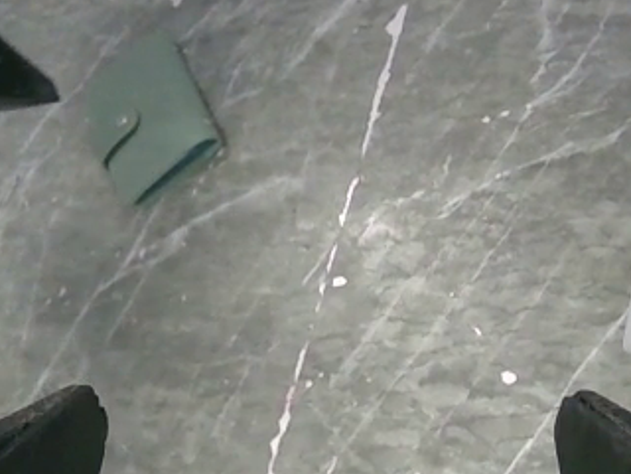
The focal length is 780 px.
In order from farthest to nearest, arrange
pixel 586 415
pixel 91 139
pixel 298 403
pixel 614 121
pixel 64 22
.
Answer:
1. pixel 64 22
2. pixel 91 139
3. pixel 298 403
4. pixel 614 121
5. pixel 586 415

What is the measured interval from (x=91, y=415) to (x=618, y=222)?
0.309 m

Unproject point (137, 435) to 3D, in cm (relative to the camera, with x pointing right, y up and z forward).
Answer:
(-10.8, -12.0, 46.8)

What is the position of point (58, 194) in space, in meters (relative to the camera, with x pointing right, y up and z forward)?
(-0.181, 0.029, 0.563)

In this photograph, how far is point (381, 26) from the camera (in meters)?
0.487

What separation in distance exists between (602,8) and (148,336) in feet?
1.070

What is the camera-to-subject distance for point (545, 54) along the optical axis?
1.416 feet

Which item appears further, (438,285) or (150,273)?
(150,273)

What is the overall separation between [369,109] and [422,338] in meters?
0.145

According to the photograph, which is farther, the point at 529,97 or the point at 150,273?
the point at 150,273

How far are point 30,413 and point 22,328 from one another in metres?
0.435

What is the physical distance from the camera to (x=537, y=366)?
0.377 m

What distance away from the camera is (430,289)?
0.415m

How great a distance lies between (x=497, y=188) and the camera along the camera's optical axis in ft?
1.371

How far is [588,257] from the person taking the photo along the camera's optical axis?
1.258ft

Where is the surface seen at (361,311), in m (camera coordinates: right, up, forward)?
(0.026, -0.041, 0.429)

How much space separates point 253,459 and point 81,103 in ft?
0.984

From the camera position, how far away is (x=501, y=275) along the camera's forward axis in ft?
1.313

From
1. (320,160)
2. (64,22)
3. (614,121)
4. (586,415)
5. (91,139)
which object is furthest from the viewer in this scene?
(64,22)

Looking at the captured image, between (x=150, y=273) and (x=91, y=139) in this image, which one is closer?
(x=150, y=273)

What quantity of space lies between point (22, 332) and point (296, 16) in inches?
11.06

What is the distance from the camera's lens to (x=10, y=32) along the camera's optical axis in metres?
0.646

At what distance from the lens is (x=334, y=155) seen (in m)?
0.471
